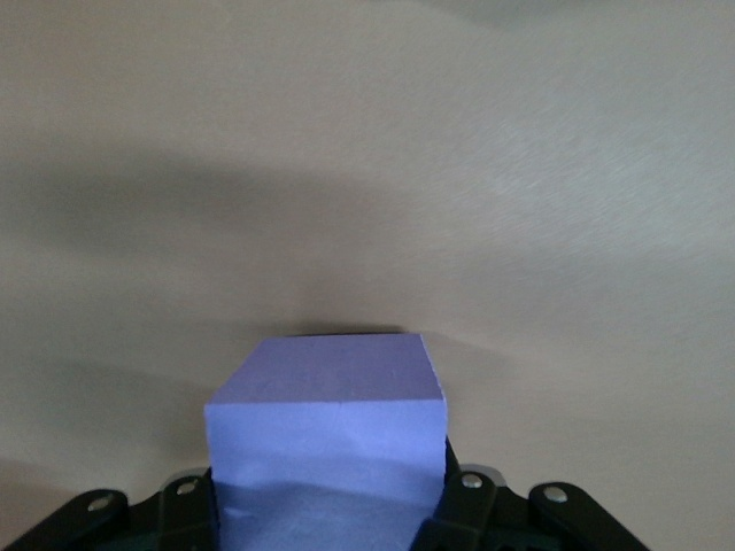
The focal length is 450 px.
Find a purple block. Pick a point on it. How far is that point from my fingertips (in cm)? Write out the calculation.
Where the fingertips would meet: pixel (341, 439), depth ~ 16.4 cm
Purple block: pixel (327, 425), depth ~ 10.4 cm
Ahead = object depth - fingertip depth = 10.4 - 16.4 = -6.0 cm
Right of the fingertips ~ 0.1 cm
Down from the fingertips ~ -2.5 cm
Straight-line distance = sqrt(ahead**2 + right**2 + down**2) = sqrt((-6.0)**2 + 0.1**2 + (-2.5)**2) = 6.5 cm
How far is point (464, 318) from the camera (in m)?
0.17
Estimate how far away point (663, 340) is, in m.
0.17
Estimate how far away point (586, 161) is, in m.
0.16
